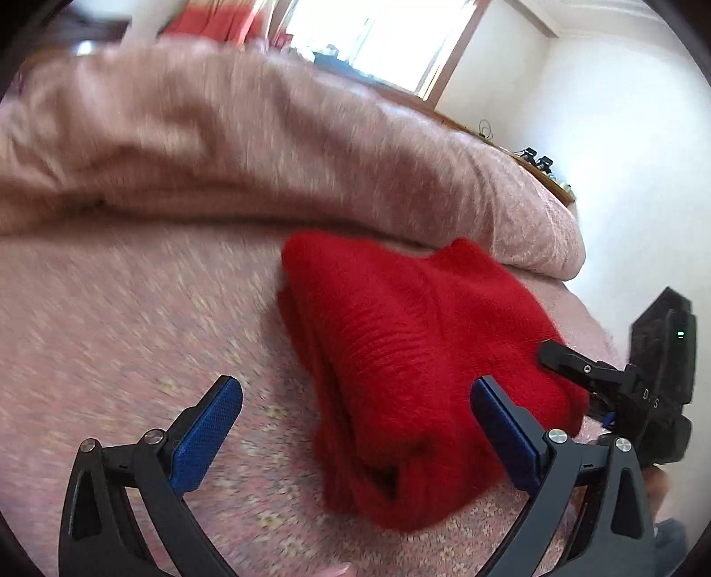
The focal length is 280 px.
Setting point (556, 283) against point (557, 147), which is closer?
point (556, 283)

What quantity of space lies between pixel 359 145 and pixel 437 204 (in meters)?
0.129

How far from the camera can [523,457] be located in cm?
6.0

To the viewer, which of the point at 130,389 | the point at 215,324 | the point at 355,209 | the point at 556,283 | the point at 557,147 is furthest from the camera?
the point at 557,147

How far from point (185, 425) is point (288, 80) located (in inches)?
11.06

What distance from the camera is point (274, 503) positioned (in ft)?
0.348

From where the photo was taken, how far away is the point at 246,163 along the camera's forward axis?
21.0 cm

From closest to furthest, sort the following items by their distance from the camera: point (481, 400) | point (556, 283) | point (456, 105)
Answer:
1. point (481, 400)
2. point (556, 283)
3. point (456, 105)

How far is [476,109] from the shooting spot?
196.4cm

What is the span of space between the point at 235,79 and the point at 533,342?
329 millimetres

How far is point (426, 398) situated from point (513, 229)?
419mm

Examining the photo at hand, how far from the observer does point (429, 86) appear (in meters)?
1.878

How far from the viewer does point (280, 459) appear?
5.09 inches

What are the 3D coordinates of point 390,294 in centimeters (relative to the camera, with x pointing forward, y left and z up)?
(14.9, -1.9, -0.3)

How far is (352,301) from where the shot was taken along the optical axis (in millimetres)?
131

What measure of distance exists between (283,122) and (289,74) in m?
0.059

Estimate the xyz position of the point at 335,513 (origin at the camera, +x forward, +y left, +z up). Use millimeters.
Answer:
(112, 11, -122)

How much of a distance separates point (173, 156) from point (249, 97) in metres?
0.086

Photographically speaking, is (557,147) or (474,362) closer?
(474,362)

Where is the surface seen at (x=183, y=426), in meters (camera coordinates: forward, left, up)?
(0.067, 0.055, -0.043)

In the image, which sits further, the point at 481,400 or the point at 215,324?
the point at 215,324

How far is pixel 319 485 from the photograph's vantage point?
124 millimetres

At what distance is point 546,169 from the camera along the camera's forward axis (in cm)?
151.0
